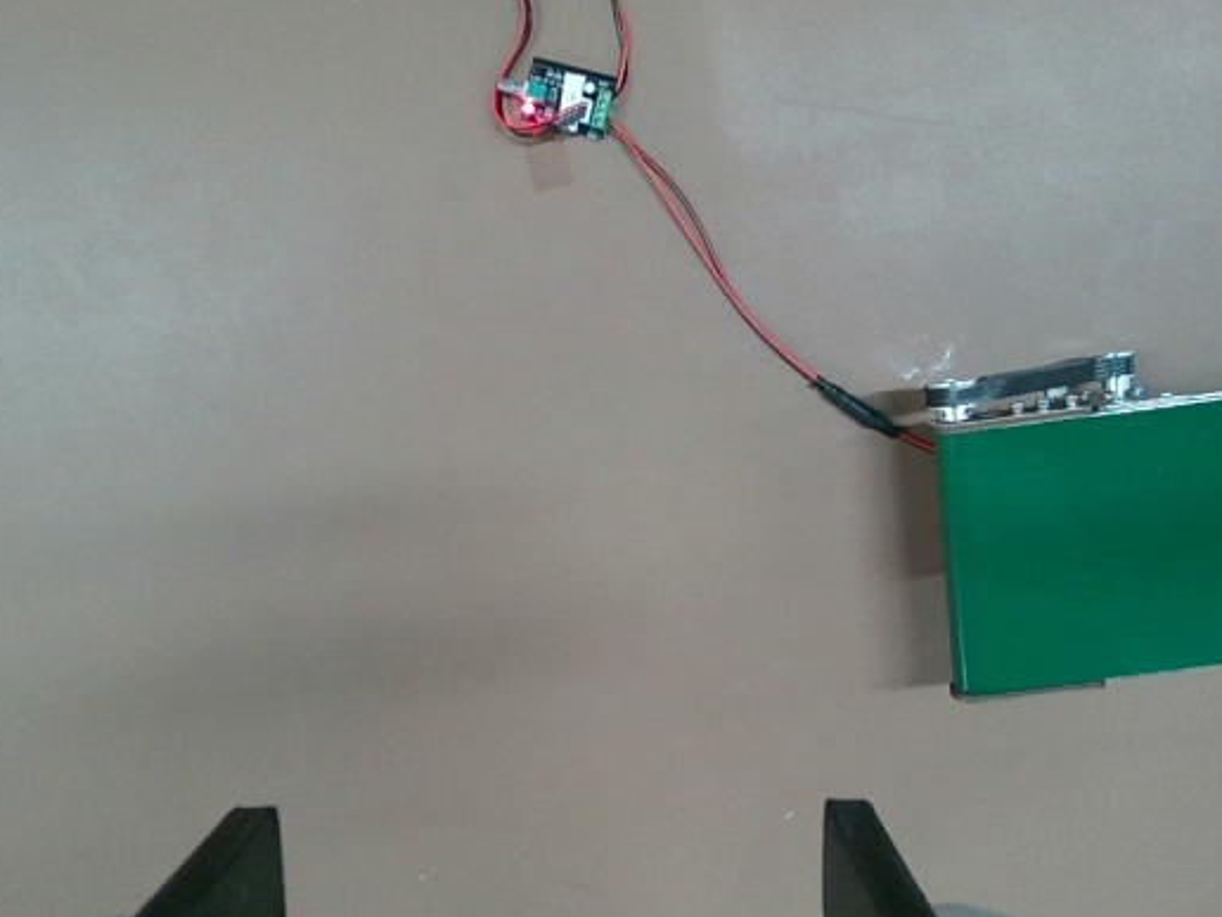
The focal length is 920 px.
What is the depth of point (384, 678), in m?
0.59
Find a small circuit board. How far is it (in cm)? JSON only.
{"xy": [557, 88], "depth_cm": 51.3}
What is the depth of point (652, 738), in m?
0.59
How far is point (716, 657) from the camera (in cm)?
58.4
